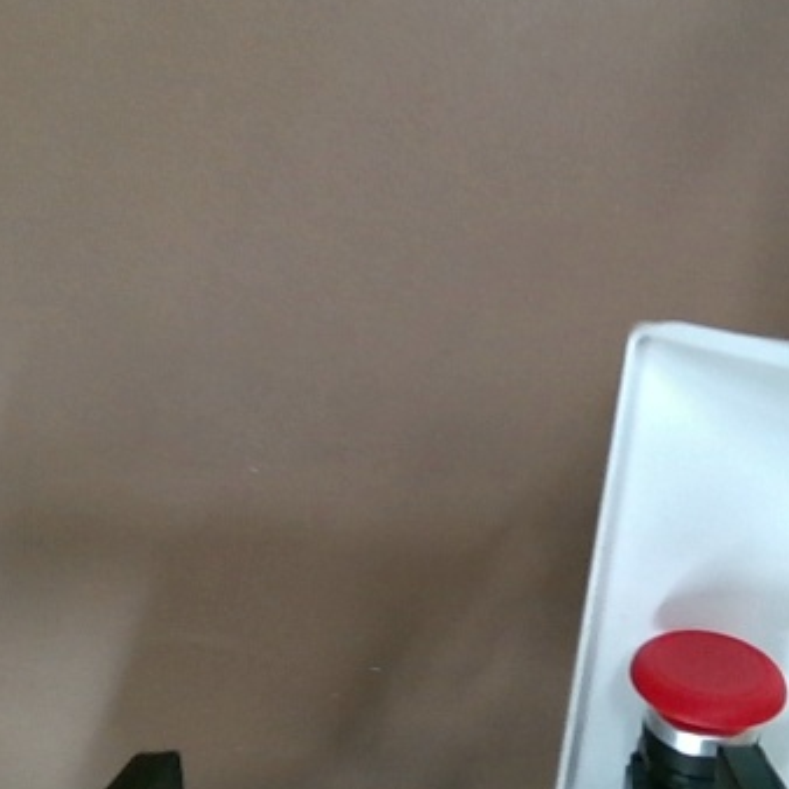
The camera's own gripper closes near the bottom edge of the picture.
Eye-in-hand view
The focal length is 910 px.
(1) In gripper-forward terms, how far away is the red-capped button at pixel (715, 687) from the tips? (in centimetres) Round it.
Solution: Looks like 4 centimetres.
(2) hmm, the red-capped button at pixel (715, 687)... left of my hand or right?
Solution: Right!
